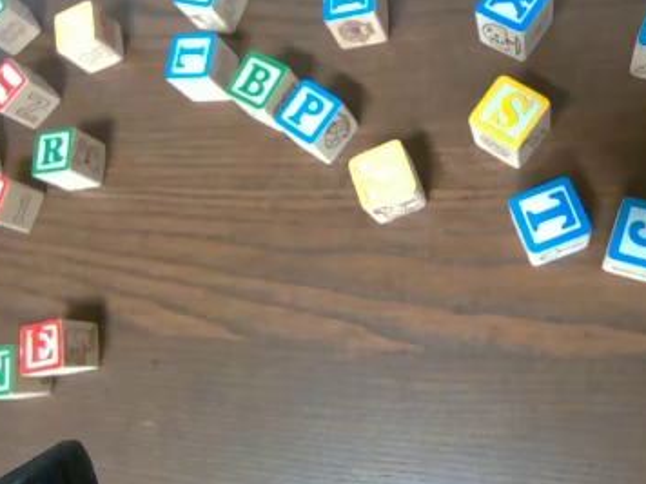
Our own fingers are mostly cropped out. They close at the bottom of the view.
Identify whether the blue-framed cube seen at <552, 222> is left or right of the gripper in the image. right
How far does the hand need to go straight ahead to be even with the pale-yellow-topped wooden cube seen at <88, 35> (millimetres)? approx. 334 millimetres
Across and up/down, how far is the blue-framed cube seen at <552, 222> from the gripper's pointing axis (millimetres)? right 81 millimetres, down 26 millimetres
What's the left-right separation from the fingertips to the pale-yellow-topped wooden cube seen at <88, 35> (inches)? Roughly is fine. left 7 inches
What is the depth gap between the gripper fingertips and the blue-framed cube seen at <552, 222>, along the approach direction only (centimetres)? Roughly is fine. approx. 19 centimetres
